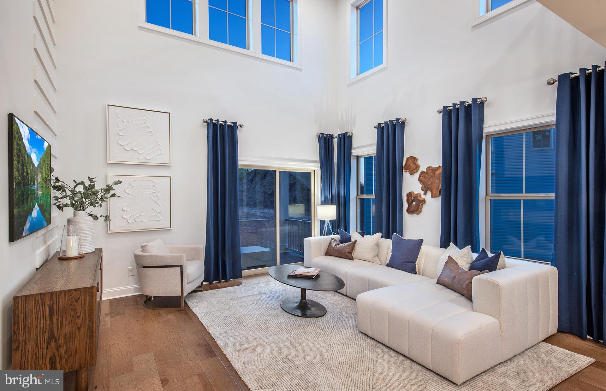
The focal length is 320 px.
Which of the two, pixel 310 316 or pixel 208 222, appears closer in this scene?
pixel 310 316

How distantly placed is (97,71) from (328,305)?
421 centimetres

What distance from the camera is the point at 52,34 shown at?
3748 millimetres

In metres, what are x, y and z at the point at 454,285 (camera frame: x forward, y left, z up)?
(3.04, -1.43, -0.85)

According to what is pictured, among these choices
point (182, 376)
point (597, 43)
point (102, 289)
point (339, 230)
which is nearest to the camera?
point (182, 376)

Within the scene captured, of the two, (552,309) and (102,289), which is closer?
(552,309)

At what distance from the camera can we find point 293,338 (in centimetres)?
298

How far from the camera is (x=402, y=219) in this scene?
15.7 ft

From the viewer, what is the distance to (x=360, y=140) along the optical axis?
5684mm

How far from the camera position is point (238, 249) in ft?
16.7

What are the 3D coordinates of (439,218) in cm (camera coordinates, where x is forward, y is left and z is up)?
(434, -184, -30)

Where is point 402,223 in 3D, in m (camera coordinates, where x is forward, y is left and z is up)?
(4.77, -1.47, -0.41)

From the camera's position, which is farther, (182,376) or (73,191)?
(73,191)

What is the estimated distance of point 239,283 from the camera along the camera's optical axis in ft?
16.0

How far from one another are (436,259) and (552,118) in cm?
188

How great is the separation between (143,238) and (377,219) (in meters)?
3.48

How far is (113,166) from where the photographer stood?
4289 millimetres

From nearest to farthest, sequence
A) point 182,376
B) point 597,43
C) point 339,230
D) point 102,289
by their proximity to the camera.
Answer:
1. point 182,376
2. point 597,43
3. point 102,289
4. point 339,230

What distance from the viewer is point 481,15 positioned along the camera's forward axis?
12.7ft

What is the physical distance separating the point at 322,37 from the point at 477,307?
539 centimetres

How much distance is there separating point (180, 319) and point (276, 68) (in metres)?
4.24

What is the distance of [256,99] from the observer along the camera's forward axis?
5438mm

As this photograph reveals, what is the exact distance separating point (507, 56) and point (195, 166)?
14.0 ft
